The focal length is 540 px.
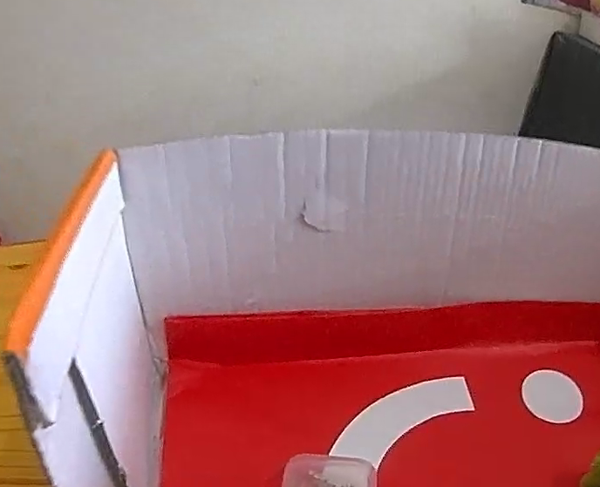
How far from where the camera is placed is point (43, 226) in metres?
1.279

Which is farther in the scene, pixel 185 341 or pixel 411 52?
pixel 411 52

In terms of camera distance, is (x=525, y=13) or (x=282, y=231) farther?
(x=525, y=13)

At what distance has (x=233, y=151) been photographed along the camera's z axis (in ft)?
0.646

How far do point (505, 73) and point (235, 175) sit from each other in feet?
3.905

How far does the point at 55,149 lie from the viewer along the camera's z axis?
117.4cm

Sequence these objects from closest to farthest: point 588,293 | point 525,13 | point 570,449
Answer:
point 570,449 → point 588,293 → point 525,13

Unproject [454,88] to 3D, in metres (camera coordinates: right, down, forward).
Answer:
(0.362, -0.383, 1.210)

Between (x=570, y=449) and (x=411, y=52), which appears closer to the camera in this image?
(x=570, y=449)

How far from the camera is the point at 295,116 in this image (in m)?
1.217

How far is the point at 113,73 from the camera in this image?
1.105 meters

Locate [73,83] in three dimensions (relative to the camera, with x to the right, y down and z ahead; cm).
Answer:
(-49.6, -38.4, 109.8)

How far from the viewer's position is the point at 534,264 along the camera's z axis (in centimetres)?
23.3

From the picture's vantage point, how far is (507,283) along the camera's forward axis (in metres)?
0.237

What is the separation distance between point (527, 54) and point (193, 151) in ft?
4.005

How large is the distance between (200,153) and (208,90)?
102.6 centimetres

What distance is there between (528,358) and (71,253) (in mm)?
215

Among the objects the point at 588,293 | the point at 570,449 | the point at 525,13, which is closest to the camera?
the point at 570,449

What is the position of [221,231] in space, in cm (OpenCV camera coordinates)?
(-3.1, -0.5, 21.1)

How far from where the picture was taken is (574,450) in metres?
0.201

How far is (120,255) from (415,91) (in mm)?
1130

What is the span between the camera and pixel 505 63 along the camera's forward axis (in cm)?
118.1

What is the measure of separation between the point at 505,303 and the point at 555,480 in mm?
86
